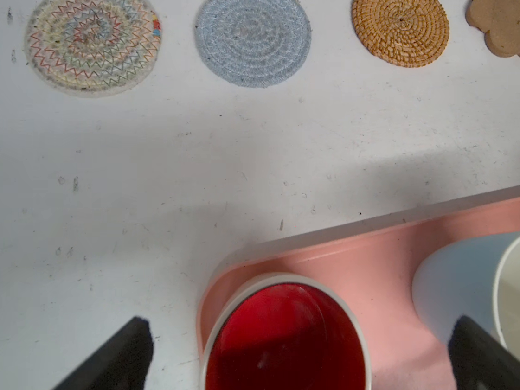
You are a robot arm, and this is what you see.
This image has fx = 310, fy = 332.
In the gripper frame, what is the left/right and up/down move toward the red-lined mug near x=283, y=362? (Unit: metres) Reply in plain English.
=> Move 0.010 metres to the left and 0.132 metres down to align with the red-lined mug near x=283, y=362.
would 0.055 metres of forward travel leave the gripper short of the red-lined mug near x=283, y=362
=> Yes
